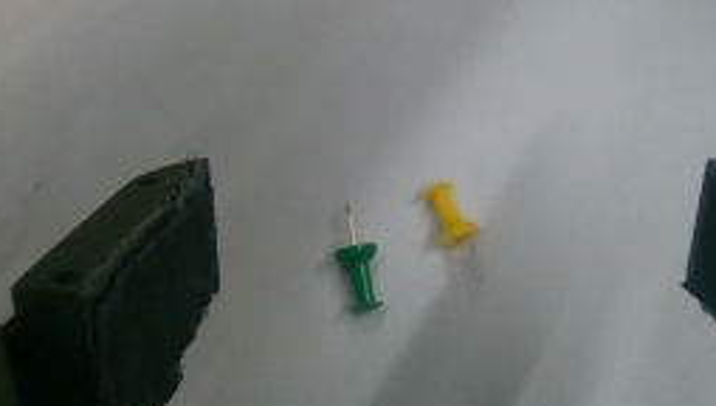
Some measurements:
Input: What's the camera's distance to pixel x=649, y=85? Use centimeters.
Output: 15.8cm
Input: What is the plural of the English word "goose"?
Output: The plural of "goose" is "geese".
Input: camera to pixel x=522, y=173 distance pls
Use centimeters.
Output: 14.5cm
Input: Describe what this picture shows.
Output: Two pushpins, one green and one yellow, lie on a pale surface between the dark fingers of a gripper.
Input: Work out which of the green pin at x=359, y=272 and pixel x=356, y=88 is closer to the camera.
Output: The green pin at x=359, y=272
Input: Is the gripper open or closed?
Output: Open
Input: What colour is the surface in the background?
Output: Light grey or white
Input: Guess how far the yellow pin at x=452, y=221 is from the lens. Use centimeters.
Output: 13.4cm
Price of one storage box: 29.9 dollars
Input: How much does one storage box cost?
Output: 29.9 dollars
